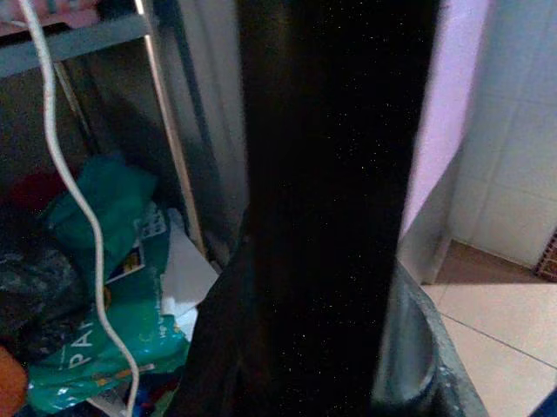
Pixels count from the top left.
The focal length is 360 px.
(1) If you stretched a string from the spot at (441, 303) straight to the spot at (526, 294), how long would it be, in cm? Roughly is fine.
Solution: About 23 cm apart.
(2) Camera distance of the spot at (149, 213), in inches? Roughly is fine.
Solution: Roughly 23 in from the viewpoint.
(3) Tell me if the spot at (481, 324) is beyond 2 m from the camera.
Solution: No.
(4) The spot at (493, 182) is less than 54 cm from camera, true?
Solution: No.
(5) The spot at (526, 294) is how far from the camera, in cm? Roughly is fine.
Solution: Estimated at 97 cm.
